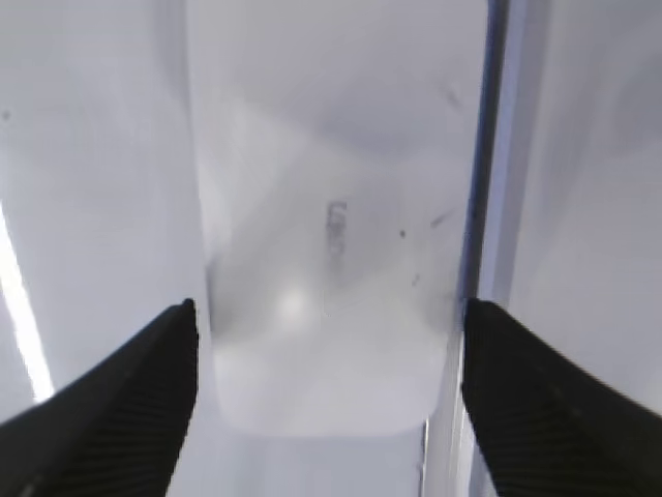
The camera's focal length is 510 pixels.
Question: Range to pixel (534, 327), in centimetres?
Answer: 19 cm

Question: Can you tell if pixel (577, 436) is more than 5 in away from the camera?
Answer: No

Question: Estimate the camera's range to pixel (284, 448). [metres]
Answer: 0.21 m

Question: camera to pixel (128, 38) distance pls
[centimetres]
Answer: 14 cm

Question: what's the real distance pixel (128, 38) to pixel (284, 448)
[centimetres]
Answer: 16 cm

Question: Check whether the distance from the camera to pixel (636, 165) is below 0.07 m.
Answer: No

